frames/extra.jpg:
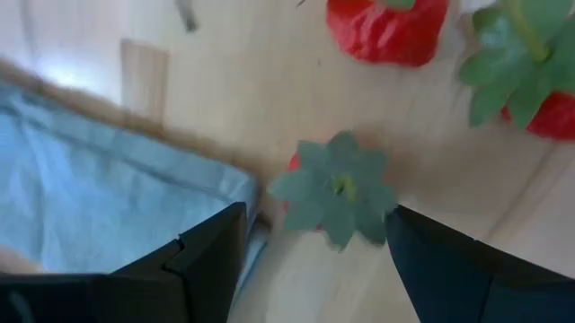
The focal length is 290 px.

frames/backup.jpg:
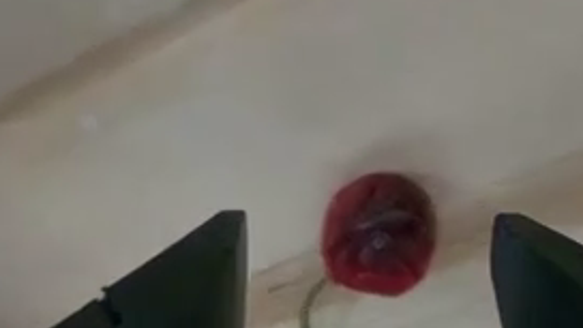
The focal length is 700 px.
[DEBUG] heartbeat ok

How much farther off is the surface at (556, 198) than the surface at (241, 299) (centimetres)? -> around 2.5 centimeters
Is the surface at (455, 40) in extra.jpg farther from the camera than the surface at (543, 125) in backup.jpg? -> no
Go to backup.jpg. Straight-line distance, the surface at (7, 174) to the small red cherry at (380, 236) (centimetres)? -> around 7.2 centimeters
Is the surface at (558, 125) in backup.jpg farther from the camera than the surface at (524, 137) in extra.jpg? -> yes
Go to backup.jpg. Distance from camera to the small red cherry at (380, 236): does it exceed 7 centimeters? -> yes
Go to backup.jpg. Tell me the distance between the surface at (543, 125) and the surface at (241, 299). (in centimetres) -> around 5.8 centimeters
